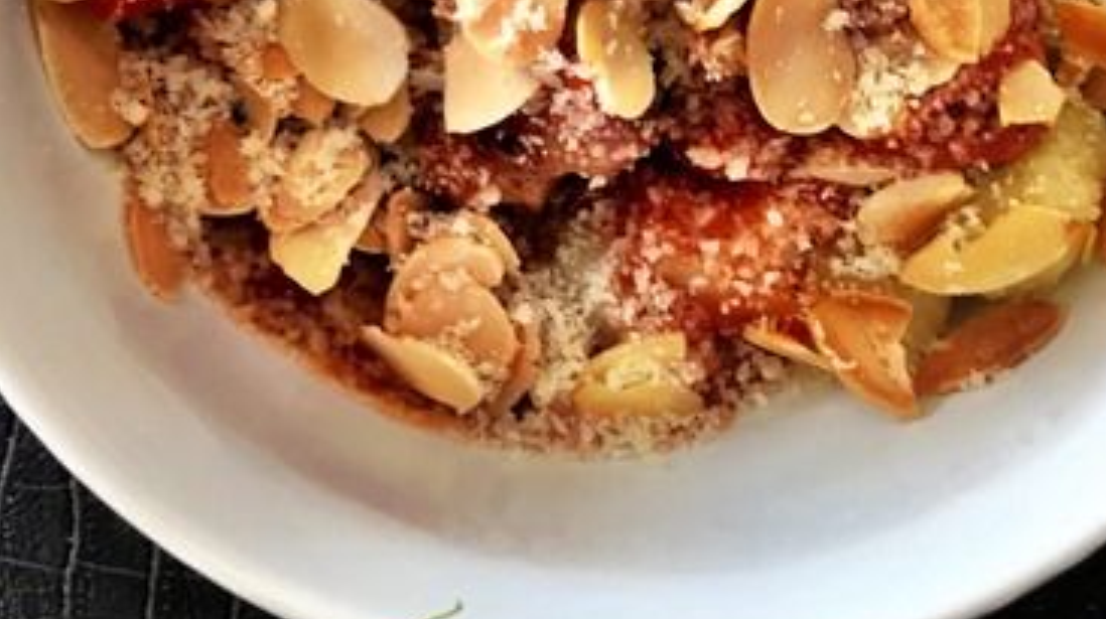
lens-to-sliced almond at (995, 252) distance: 15 inches
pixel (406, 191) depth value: 15 inches
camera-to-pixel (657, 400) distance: 15 inches
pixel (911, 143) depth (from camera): 15 inches
